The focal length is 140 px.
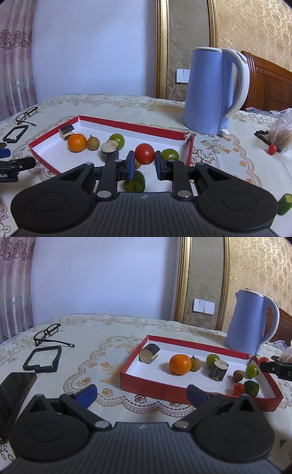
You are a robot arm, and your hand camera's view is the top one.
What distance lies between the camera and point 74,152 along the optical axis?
0.266m

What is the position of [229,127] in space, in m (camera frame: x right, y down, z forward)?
(0.271, 0.018, 0.377)

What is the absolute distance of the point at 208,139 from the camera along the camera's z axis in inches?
12.56

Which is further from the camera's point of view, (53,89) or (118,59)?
(53,89)

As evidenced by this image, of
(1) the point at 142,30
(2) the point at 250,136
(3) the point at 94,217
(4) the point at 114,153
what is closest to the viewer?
(3) the point at 94,217

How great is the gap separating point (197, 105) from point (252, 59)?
0.852m

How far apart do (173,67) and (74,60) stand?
2.532ft

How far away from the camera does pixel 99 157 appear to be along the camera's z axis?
10.08 inches

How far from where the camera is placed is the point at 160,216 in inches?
1.69

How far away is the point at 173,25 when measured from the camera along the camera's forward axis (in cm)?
70.4

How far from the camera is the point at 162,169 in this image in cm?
9.5

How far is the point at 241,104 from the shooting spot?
0.850 ft

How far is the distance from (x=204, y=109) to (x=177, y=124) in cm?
10.3

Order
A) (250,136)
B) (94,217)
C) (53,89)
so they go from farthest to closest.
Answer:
1. (53,89)
2. (250,136)
3. (94,217)

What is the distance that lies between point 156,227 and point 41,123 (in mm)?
530

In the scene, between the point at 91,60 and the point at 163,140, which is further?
the point at 91,60

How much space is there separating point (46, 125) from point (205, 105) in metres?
0.503

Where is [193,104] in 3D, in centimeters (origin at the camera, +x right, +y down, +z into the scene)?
(13.2, -4.8, 35.3)

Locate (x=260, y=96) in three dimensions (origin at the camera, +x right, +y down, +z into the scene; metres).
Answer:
(0.861, -0.191, 0.726)

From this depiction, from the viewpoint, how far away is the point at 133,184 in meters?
0.175

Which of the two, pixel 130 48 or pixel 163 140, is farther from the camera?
pixel 130 48

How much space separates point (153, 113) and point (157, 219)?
0.448m

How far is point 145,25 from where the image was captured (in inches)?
30.99
